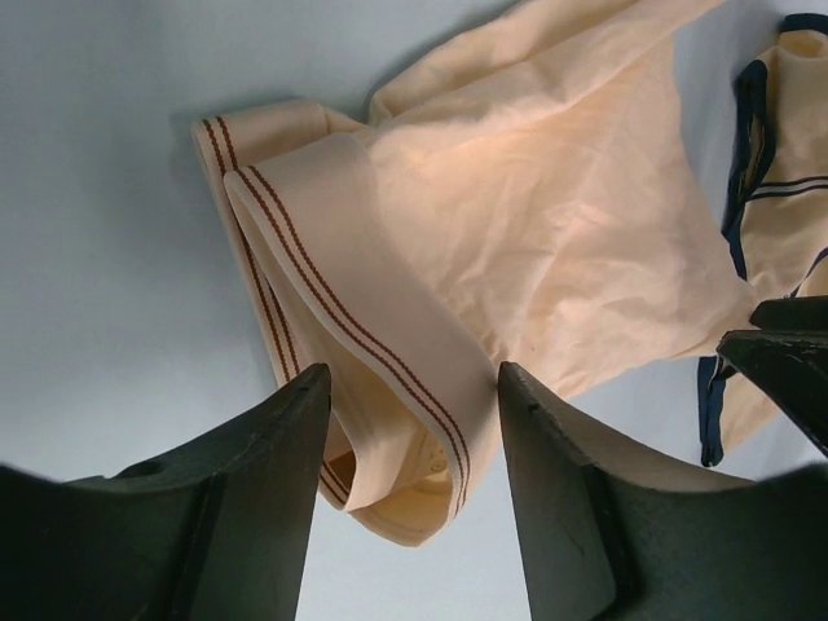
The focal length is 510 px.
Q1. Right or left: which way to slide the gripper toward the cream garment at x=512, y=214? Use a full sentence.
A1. To line up with the cream garment at x=512, y=214, the gripper must shift right.

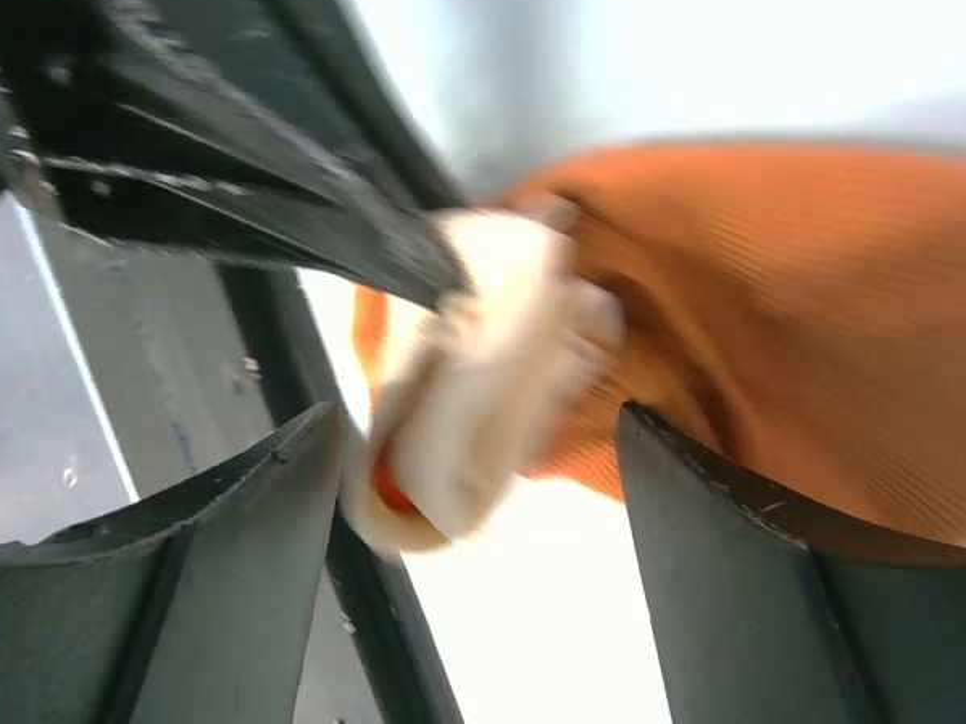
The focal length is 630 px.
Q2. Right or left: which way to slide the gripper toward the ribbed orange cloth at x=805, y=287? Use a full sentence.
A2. To line up with the ribbed orange cloth at x=805, y=287, the gripper must shift right.

